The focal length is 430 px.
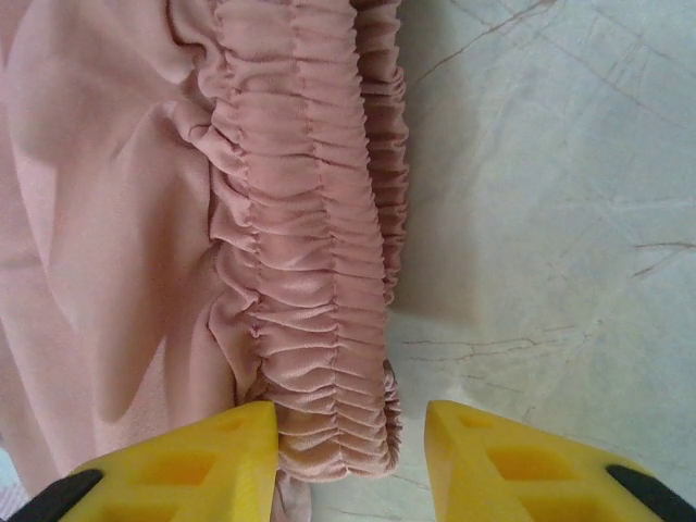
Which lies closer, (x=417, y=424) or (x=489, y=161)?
(x=489, y=161)

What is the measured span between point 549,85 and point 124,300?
10.2cm

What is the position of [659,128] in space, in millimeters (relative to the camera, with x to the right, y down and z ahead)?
(50, -21, 67)

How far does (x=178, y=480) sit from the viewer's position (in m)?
0.072

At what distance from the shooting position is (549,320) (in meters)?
0.084

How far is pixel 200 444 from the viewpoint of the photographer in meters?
0.072

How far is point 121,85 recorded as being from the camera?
0.315 ft

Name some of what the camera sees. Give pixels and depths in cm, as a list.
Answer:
- gathered waistband (314,272): 8.4 cm

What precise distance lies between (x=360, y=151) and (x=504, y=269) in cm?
3.8

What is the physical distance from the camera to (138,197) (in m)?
0.096

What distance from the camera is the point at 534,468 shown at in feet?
0.232

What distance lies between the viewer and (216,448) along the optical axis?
70 mm

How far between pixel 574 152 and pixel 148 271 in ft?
0.305

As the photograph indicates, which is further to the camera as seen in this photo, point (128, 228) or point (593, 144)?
point (128, 228)

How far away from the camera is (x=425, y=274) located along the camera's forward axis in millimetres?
97

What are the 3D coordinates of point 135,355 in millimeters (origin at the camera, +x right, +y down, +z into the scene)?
(-52, 23, 107)

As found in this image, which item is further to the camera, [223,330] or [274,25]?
[223,330]

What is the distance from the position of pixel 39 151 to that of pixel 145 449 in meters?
0.080
